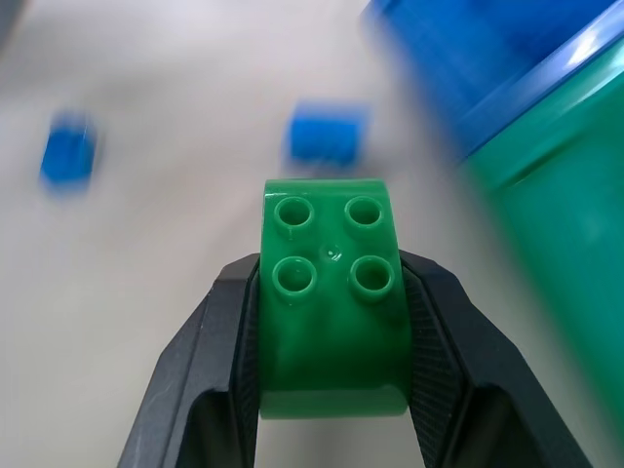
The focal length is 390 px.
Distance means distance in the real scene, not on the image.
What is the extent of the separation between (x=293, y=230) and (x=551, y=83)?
93mm

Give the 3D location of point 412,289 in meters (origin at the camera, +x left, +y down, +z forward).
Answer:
(-0.021, 0.011, 0.076)

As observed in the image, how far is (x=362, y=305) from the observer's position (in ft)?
0.251

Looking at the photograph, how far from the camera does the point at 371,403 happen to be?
7.6cm

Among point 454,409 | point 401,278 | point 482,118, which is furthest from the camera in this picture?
point 482,118

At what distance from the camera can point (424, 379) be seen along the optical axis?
67 millimetres

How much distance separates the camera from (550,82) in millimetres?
115

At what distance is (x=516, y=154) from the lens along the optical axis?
0.385 ft

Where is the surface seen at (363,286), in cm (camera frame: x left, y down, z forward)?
(-1.2, 1.1, 7.9)

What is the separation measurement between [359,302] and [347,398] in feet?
0.061

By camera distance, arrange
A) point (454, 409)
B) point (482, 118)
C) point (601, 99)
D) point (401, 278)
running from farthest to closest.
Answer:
point (482, 118) > point (601, 99) > point (401, 278) > point (454, 409)

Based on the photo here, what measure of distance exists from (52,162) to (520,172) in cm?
17.1

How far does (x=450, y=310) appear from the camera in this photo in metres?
0.067

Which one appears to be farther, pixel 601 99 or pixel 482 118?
pixel 482 118

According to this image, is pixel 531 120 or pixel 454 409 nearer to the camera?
pixel 454 409

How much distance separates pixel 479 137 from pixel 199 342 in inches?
4.36

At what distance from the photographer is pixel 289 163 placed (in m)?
0.172

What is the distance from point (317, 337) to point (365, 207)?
0.106ft

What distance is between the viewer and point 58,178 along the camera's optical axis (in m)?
0.154

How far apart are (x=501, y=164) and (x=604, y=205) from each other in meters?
0.030

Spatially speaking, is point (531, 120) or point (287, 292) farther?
point (531, 120)

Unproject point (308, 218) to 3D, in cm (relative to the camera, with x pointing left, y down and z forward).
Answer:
(0.0, -0.3, 8.6)

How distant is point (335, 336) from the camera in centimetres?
7.4
